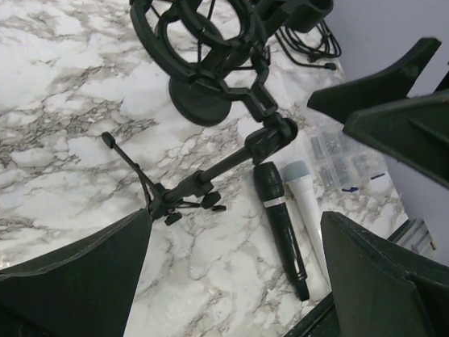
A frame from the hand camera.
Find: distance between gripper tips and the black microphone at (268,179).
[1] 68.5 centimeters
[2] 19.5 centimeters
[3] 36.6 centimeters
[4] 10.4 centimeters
[3]
